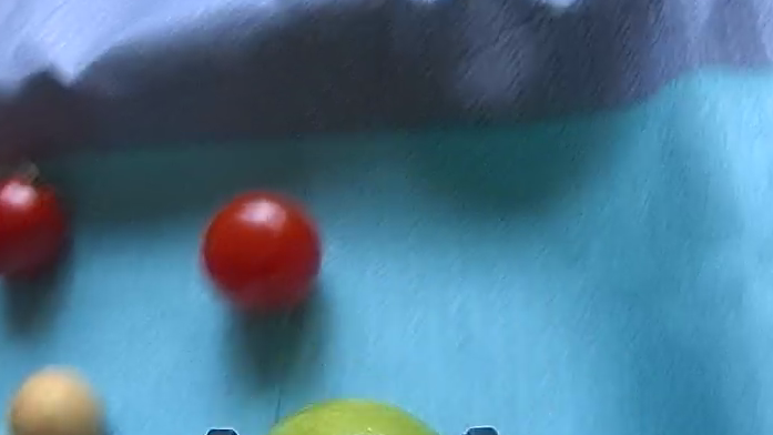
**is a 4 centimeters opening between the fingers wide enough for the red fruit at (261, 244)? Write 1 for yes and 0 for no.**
1

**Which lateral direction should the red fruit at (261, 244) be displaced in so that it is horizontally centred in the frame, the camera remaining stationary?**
right

